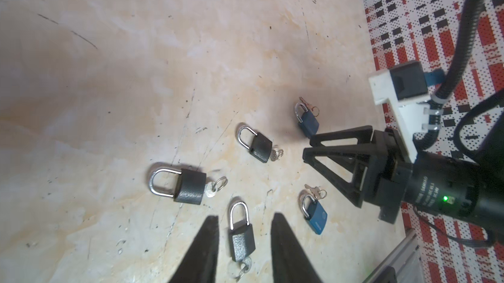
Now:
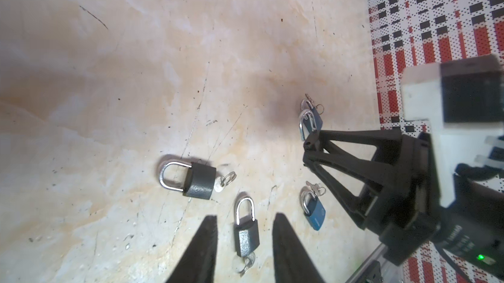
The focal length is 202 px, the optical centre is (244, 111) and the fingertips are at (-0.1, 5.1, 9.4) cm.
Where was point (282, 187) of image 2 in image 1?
[279, 191]
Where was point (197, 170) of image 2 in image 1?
[186, 176]
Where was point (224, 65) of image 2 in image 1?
[212, 75]
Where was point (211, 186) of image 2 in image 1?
[201, 191]
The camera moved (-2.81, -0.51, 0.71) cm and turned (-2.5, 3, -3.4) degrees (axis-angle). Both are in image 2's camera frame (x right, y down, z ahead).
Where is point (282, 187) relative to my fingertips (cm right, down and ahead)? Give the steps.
In image 1: (279, 191)
Lens distortion: small
Without the rotation = (279, 191) rotated by (2.5, -3, 3.4) degrees = (263, 182)
Shift in x = 263 - 282 = -19 px
Pixels from centre = 263 - 244 = 19 px
Depth = (focal length · move right - pixels from centre · move ahead) / shift = (202 · (-2.81) - 19 · 0.71) / (-19) = (-567.62 - 13.49) / (-19) = -581.11 / (-19) = 30.6 cm
Right of the camera ≈ 5.8 cm
Down from the camera ≈ 10.8 cm
Offset = (right, down, depth) - fingertips = (5.8, 10.8, 30.6) - (-0.1, 5.1, 9.4) = (5.9, 5.7, 21.2) cm
Would the fingertips close on that exact spot? no
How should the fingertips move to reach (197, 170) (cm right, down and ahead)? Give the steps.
In image 1: (186, 176)
Lens distortion: small
Without the rotation = (186, 176) rotated by (2.5, -3, 3.4) degrees = (172, 164)
Shift in x = 172 - 197 = -25 px
Pixels from centre = 172 - 244 = -72 px
Depth = (focal length · move right - pixels from centre · move ahead) / shift = (202 · (-2.81) - (-72) · 0.71) / (-25) = (-567.62 - (-51.12)) / (-25) = -516.5 / (-25) = 20.7 cm
Right of the camera ≈ -4.9 cm
Down from the camera ≈ 5.6 cm
Offset = (right, down, depth) - fingertips = (-4.9, 5.6, 20.7) - (-0.1, 5.1, 9.4) = (-4.8, 0.5, 11.3) cm
Would the fingertips close on that exact spot? no
